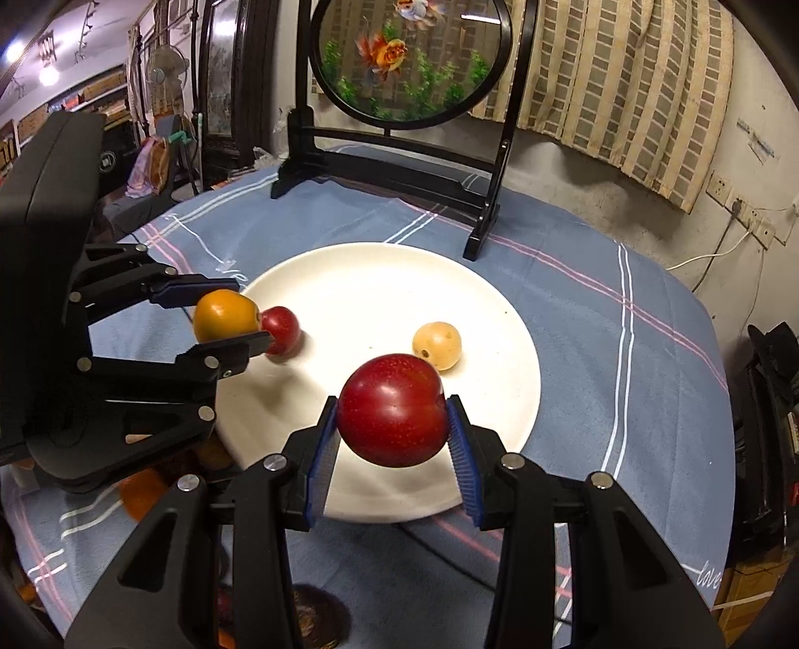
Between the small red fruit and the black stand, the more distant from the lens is the black stand.
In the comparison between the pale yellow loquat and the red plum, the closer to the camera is the red plum.
